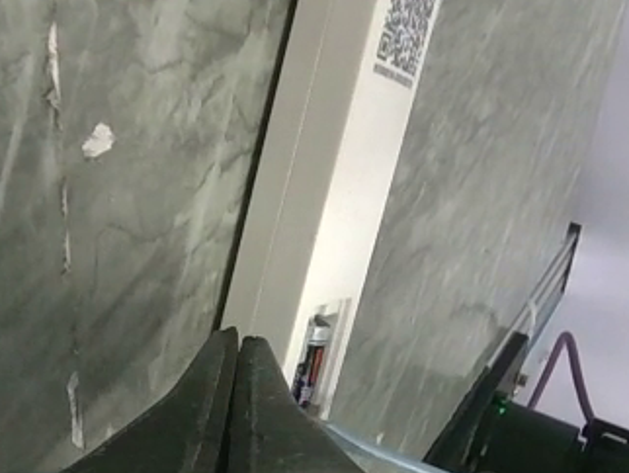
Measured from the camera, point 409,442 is 15.5 in away.
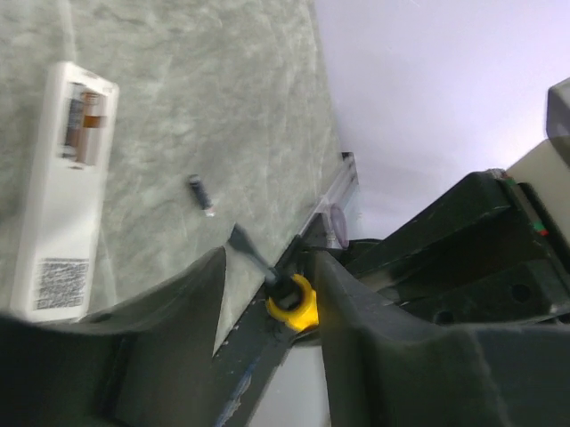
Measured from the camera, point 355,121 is 25.6 in away.
